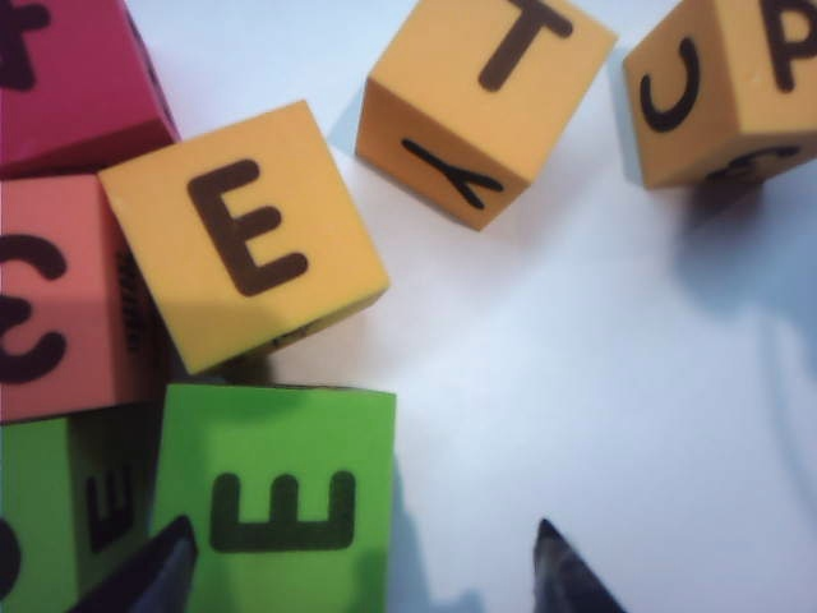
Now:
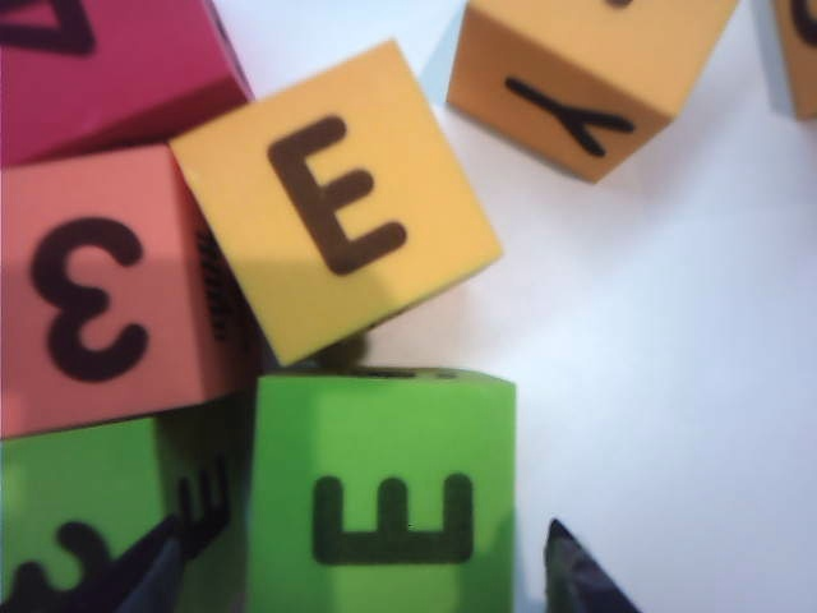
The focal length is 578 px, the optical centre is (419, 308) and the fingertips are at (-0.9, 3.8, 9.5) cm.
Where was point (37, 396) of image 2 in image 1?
out of view
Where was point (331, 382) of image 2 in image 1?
[233, 391]
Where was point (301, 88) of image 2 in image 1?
[222, 135]
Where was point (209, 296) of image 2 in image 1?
[126, 311]
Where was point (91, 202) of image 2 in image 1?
[21, 221]
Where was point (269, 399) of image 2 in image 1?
[176, 403]
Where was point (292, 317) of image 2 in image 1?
[202, 331]
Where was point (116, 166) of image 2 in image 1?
[47, 191]
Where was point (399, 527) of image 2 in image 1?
[289, 517]
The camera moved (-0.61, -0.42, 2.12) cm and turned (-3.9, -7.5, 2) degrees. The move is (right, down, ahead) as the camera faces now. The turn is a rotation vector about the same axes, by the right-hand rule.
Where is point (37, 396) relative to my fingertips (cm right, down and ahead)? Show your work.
Same point in image 1: out of view, so can't triangulate
Depth ≈ 10.9 cm
Right of the camera = (x − centre x) × depth ÷ focal length = (37 − 419) × 10.9 ÷ 578 = -7.2 cm
Down from the camera = (y − centre y) × depth ÷ focal length = (396 − 308) × 10.9 ÷ 578 = 1.7 cm
Offset = (right, down, depth) − fingertips = (-7.2, 1.7, 10.9) − (-0.9, 3.8, 9.5) = (-6.3, -2.1, 1.4) cm
Between the fingers? no
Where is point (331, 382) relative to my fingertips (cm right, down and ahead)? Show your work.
Same point in image 1: (233, 391)
Lens distortion: small
Without the rotation = (233, 391) rotated by (3.9, 7.5, -2) degrees = (317, 354)
Shift in y = 354 − 382 = -28 px
Pixels from centre = 354 − 308 = 46 px
Depth = (focal length × move down − pixels from centre × move ahead) ÷ shift = (578 × (-0.42) − 46 × 2.12) ÷ (-28) = (-242.76 − 97.52) ÷ (-28) = -340.28 ÷ (-28) = 12.2 cm
Right of the camera = (x − centre x) × depth ÷ focal length = (331 − 419) × 12.2 ÷ 578 = -1.9 cm
Down from the camera = (y − centre y) × depth ÷ focal length = (382 − 308) × 12.2 ÷ 578 = 1.6 cm
Offset = (right, down, depth) − fingertips = (-1.9, 1.6, 12.2) − (-0.9, 3.8, 9.5) = (-1.0, -2.2, 2.7) cm
Between the fingers? no
